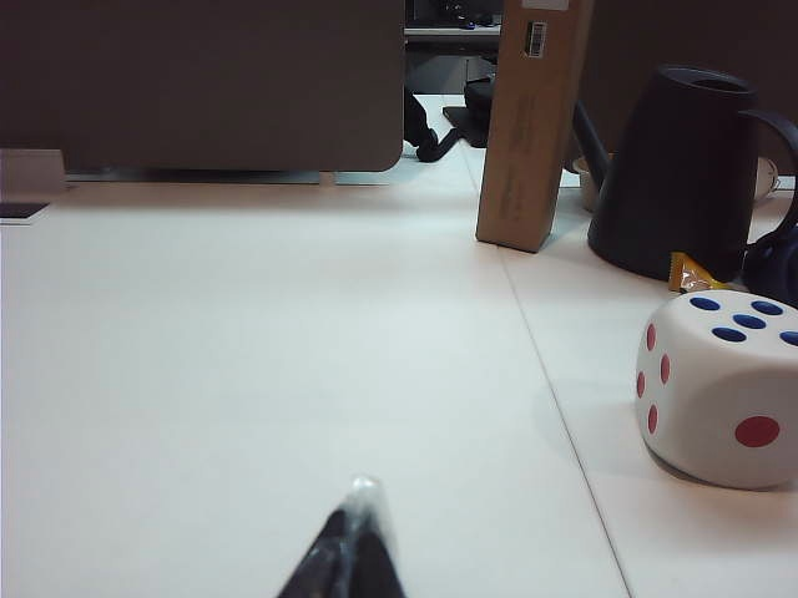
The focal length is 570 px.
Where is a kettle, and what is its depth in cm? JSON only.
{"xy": [680, 168], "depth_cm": 48.8}
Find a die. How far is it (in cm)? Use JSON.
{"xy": [722, 388], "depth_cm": 27.5}
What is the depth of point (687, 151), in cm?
48.1
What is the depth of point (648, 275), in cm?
52.8
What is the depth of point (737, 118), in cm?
46.5
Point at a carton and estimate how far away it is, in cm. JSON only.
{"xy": [535, 118], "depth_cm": 51.8}
